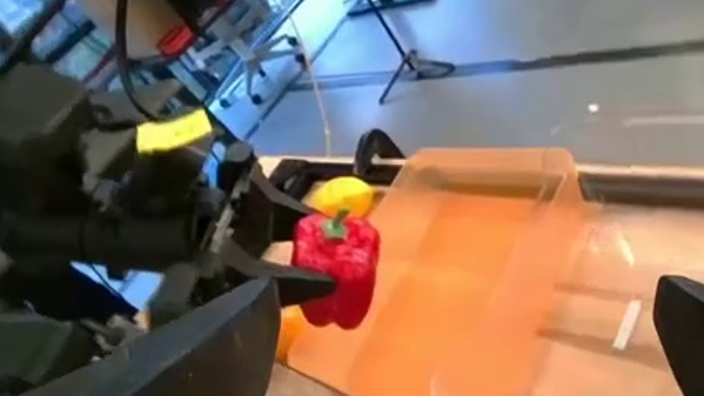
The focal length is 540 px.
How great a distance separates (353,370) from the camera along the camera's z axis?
512 mm

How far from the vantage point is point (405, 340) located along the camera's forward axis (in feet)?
1.634

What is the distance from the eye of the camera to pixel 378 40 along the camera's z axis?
3.226m

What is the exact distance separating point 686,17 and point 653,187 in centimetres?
184.9

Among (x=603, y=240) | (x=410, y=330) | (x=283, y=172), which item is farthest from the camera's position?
(x=283, y=172)

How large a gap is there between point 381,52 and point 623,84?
1551 millimetres

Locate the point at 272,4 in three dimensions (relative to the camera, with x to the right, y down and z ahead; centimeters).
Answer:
(-48.5, -121.8, 352.2)

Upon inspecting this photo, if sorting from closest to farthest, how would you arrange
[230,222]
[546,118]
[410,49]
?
[230,222] → [546,118] → [410,49]

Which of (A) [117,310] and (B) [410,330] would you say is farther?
(A) [117,310]

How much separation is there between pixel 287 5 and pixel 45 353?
371.1 cm

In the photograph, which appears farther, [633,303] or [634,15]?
[634,15]

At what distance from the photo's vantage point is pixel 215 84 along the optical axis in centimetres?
355.6

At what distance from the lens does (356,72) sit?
3109 mm

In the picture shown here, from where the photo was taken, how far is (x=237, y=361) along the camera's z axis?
0.089 meters

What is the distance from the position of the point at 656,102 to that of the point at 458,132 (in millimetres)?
776

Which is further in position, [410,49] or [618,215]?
[410,49]

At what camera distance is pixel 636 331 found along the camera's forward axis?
1.223ft

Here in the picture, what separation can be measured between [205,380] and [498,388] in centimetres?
33.6

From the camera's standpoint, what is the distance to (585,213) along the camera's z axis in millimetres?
456

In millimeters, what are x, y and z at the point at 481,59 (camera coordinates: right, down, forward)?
(611, -649, 2477)

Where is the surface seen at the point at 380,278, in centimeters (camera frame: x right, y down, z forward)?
(3.0, 8.1, 54.2)

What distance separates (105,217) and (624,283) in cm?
37.3

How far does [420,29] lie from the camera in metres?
3.050
